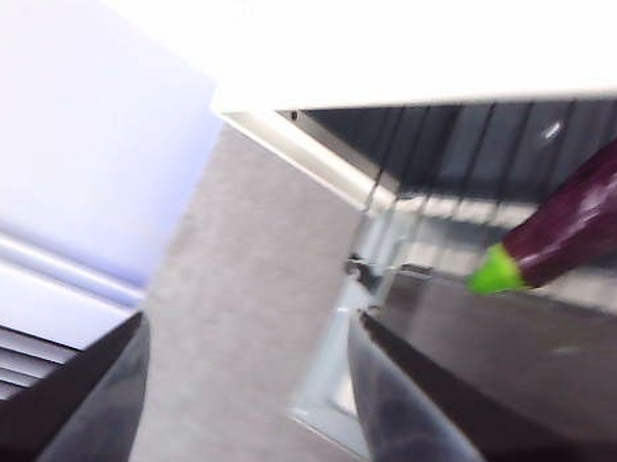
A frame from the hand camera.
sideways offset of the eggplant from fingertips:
right by 149 millimetres
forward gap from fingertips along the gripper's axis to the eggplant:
118 millimetres
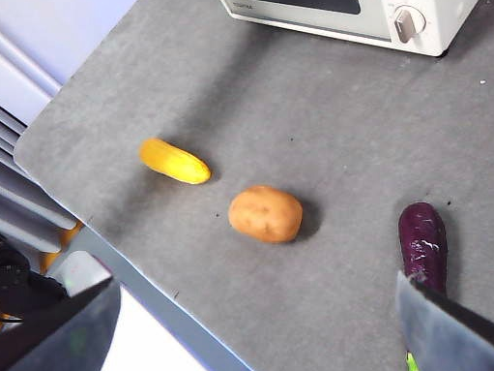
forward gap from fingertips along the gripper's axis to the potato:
322 millimetres
